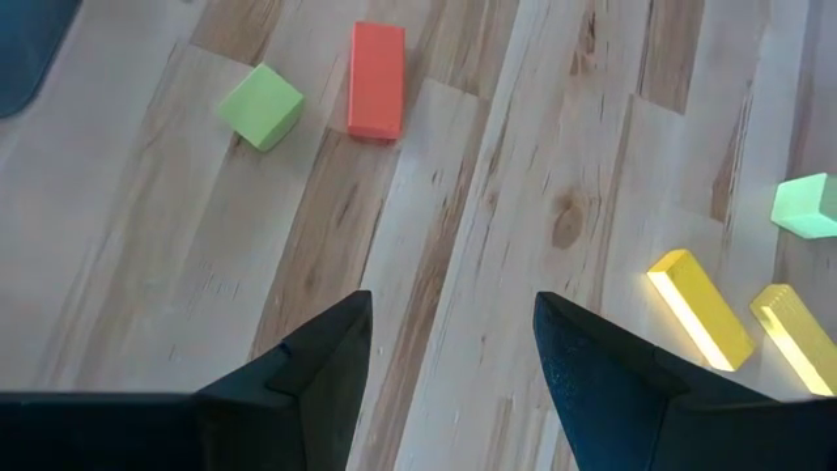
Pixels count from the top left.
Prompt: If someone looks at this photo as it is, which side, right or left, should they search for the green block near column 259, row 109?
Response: Left.

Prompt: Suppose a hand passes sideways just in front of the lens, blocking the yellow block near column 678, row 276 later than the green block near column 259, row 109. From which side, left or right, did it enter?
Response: Left.

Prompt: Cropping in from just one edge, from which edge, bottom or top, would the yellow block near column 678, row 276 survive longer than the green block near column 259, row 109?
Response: Top.

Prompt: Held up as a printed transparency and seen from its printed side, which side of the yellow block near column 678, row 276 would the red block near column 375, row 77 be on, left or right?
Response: Left.

